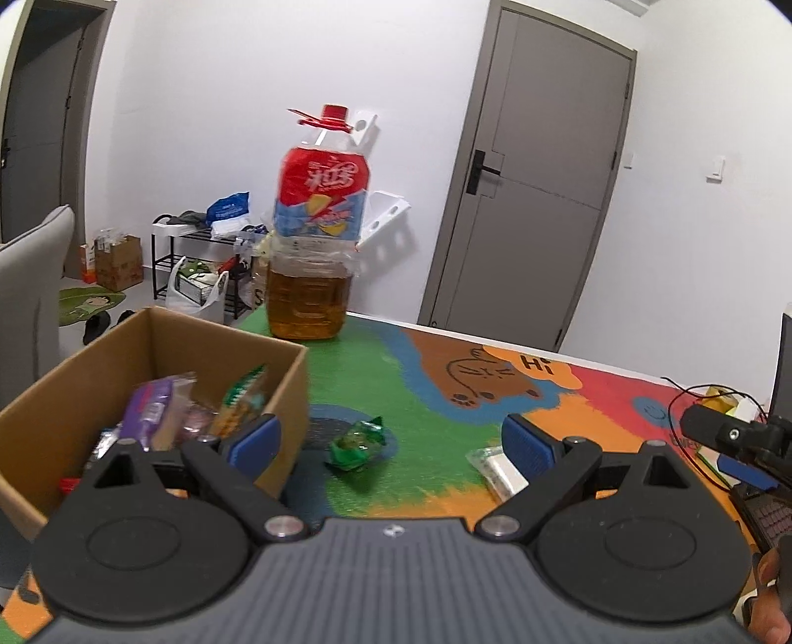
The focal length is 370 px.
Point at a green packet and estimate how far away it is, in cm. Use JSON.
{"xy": [353, 450], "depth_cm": 26.9}
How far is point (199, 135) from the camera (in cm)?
167.7
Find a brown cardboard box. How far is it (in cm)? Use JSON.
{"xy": [119, 267], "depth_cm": 184.7}
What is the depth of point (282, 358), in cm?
26.3
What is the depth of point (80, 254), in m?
1.833
